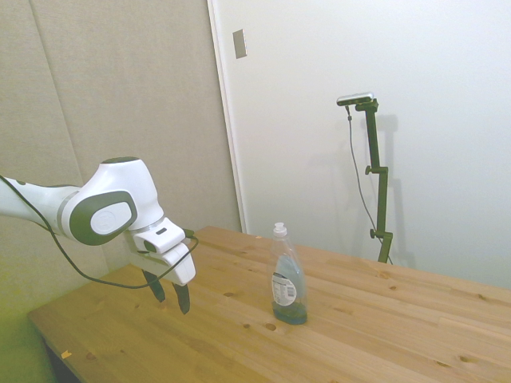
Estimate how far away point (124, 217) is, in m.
0.546
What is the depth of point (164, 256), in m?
0.590
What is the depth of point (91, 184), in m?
0.543
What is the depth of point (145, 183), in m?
0.591
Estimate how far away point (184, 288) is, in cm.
65.9
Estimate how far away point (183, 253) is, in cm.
60.6
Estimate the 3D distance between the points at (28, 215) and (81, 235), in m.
0.120
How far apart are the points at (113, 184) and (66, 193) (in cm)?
8.9
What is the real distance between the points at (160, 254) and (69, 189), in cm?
20.4
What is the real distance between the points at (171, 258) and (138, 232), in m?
0.082
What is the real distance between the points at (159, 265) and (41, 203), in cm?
23.7
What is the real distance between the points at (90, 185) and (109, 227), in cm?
8.2
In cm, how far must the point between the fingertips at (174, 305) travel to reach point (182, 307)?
5.5
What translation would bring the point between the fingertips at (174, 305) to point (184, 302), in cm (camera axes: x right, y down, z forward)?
3.2, -2.3, -4.6
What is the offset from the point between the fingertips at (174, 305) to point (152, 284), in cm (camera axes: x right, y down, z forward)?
-5.1, -4.6, 0.2
